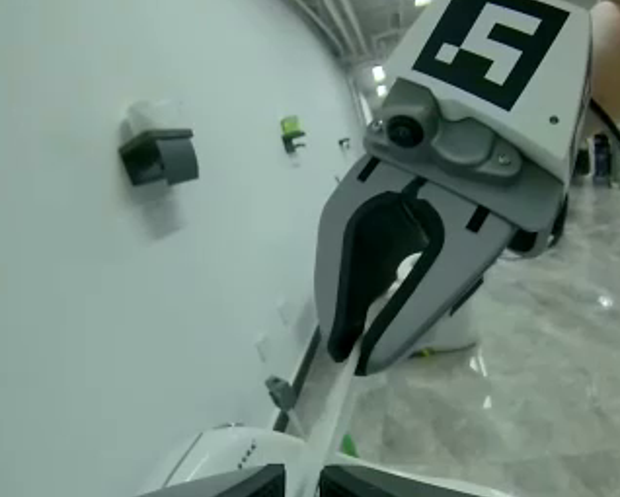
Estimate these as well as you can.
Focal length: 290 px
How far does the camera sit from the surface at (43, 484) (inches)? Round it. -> The depth is 11 inches.
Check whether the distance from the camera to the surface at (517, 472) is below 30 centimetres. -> No
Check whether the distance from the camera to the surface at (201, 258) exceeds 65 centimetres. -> Yes
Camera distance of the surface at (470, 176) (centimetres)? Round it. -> It's roughly 13 centimetres from the lens.
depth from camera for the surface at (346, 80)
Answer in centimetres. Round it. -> 510 centimetres, roughly.
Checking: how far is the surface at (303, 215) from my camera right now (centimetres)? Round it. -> I'd estimate 174 centimetres.
